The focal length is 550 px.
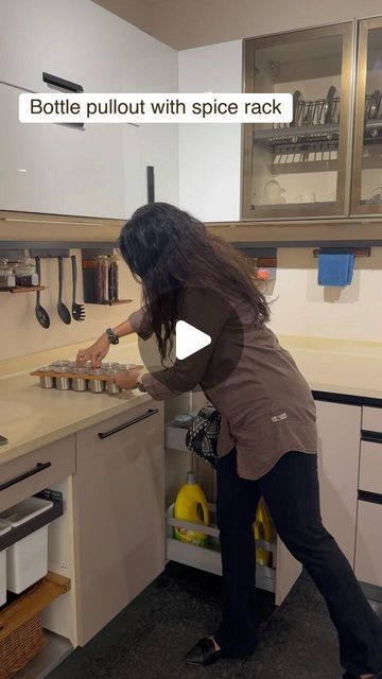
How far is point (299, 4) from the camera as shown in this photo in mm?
2316

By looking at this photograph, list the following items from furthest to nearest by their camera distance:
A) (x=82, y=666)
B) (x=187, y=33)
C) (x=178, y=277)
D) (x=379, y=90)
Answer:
(x=187, y=33) > (x=379, y=90) > (x=82, y=666) > (x=178, y=277)

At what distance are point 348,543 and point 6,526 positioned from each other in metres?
1.18

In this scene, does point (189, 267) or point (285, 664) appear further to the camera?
point (285, 664)

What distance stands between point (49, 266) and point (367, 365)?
4.17ft

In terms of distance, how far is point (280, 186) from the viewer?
2178mm

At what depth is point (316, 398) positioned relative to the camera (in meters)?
1.88

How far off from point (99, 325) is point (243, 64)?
1.18 m

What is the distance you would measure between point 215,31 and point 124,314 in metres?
1.34

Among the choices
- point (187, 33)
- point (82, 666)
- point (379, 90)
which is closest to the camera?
point (82, 666)

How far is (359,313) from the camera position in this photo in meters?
2.37

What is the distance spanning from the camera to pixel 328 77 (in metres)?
2.02

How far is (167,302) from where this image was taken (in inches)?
54.1

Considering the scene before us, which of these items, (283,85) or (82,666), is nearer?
(82,666)

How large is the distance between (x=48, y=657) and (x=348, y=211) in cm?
173

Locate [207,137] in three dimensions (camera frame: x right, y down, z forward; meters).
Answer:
(0.07, -0.80, 2.19)

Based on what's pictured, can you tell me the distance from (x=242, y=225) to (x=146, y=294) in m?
1.03

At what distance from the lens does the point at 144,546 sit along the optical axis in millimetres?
1853

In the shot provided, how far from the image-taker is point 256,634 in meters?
1.70

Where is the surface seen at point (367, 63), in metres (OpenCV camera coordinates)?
(0.62, -0.97, 1.93)

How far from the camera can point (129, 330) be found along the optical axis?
1.91m

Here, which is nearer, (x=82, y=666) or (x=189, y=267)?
(x=189, y=267)

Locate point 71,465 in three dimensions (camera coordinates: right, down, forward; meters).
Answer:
(-0.32, 0.33, 1.47)
